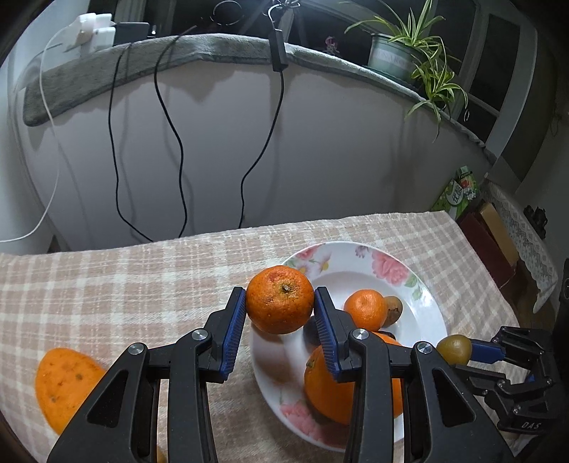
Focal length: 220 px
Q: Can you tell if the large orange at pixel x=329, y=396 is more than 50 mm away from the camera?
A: Yes.
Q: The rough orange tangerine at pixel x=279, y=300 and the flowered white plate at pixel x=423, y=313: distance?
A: 159 mm.
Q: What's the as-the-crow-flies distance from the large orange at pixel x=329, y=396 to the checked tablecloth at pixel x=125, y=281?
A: 184 mm.
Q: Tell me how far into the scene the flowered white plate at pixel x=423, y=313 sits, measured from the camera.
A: 169 mm.
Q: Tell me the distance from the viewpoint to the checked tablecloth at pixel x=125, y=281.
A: 157 mm.
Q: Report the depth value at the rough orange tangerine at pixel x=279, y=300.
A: 105 mm.
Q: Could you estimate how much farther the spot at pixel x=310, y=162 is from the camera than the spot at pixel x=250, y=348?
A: 288 mm.
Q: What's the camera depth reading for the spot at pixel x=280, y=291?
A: 107 mm.
